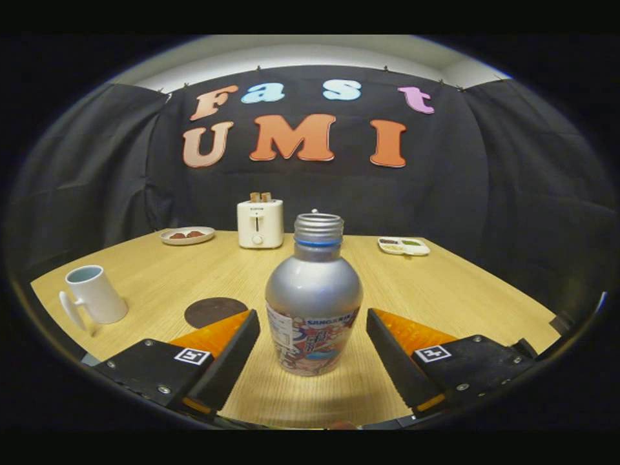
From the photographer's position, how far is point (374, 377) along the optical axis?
0.154 metres

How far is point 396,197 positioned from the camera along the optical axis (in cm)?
84.7

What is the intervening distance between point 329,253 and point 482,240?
1.078 meters

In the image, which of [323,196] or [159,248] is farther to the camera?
[323,196]

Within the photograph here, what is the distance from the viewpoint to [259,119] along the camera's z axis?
0.819 m

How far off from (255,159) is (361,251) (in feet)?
2.135

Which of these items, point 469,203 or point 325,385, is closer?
point 325,385

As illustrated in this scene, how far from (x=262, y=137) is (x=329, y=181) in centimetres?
39.1

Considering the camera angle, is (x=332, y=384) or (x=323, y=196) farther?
(x=323, y=196)

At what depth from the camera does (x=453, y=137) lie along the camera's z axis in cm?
72.7

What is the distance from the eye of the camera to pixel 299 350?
141 millimetres

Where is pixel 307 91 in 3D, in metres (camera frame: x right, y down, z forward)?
(-0.010, -0.769, 0.761)

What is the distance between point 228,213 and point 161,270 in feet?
1.887

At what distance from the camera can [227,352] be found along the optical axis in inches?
3.16

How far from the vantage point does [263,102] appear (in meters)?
0.791

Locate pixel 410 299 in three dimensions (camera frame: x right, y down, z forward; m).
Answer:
(0.177, 0.135, 0.316)

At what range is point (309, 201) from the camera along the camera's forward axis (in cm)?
89.0

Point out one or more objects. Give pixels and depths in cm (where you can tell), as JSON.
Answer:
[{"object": "bottle", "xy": [313, 303], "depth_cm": 12.5}, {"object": "worktop", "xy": [435, 290], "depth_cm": 34.1}, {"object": "toaster", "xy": [259, 223], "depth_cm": 61.6}, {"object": "plate", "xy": [187, 235]}, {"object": "cup", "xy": [95, 294]}, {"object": "tray", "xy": [403, 247], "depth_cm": 60.8}]
